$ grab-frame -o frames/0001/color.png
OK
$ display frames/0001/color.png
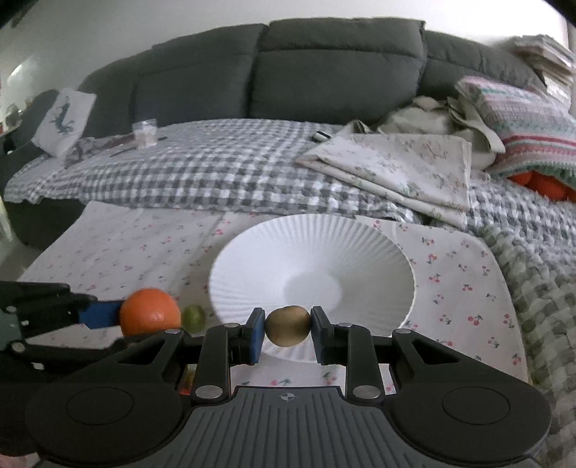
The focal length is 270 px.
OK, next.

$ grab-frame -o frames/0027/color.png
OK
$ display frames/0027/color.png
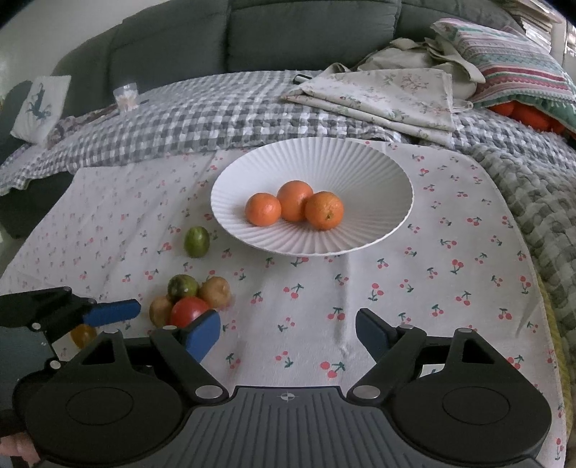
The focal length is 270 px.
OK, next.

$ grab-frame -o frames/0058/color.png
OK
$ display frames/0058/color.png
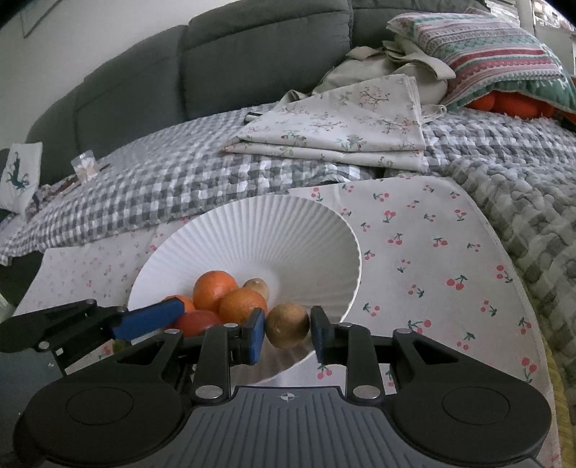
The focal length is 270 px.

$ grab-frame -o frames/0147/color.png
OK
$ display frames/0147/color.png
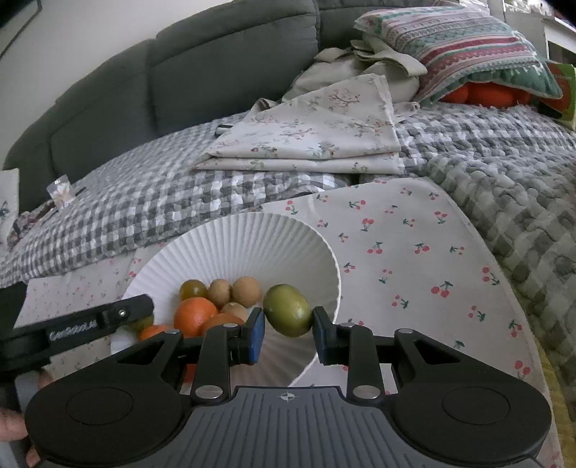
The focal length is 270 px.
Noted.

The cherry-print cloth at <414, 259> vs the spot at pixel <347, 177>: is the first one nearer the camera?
Yes
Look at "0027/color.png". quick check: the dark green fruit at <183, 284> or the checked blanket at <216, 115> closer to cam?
The dark green fruit is closer to the camera.
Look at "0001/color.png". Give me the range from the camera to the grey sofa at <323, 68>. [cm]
Roughly 73.1 cm from the viewpoint.
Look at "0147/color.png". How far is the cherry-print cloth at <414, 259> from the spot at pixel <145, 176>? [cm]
Roughly 46.4 cm in a straight line.
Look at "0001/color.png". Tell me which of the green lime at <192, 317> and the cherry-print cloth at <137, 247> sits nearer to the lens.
The green lime is closer.
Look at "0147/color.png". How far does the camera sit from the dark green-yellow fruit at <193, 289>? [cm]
Looks like 23.3 cm.
